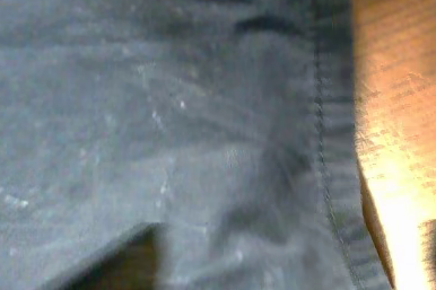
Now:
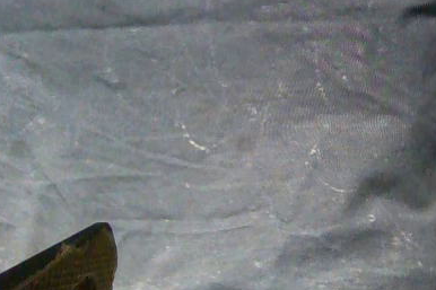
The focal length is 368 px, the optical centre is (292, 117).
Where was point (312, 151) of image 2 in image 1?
[162, 190]
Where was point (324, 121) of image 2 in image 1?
[168, 155]
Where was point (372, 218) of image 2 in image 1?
[240, 255]
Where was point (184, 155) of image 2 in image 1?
[1, 214]
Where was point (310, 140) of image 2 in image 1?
[156, 178]
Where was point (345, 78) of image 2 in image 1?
[183, 105]
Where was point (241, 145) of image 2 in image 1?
[74, 193]
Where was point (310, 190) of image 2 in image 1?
[167, 234]
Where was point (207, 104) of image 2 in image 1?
[19, 149]
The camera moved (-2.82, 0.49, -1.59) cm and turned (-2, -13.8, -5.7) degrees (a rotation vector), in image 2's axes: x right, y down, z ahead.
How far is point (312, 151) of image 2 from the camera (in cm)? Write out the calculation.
In image 1: (162, 190)
Lens distortion: small
With the camera's turn undone = (162, 190) rotated by (2, 13.8, 5.7) degrees = (250, 165)
Disparity in x = 250 - 312 = -62 px
Pixels from centre = 250 - 292 = -42 px
Depth = (focal length * move right - pixels from centre * move ahead) / disparity = (368 * (-2.82) - (-42) * (-1.59)) / (-62) = (-1037.76 - 66.78) / (-62) = -1104.54 / (-62) = 17.8 cm
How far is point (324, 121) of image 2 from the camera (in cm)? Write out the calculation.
In image 1: (168, 155)
Lens distortion: small
With the camera's turn undone = (168, 155) rotated by (2, 13.8, 5.7) degrees = (259, 133)
Disparity in x = 259 - 324 = -65 px
Pixels from centre = 259 - 292 = -33 px
Depth = (focal length * move right - pixels from centre * move ahead) / disparity = (368 * (-2.82) - (-33) * (-1.59)) / (-65) = (-1037.76 - 52.47) / (-65) = -1090.23 / (-65) = 16.8 cm
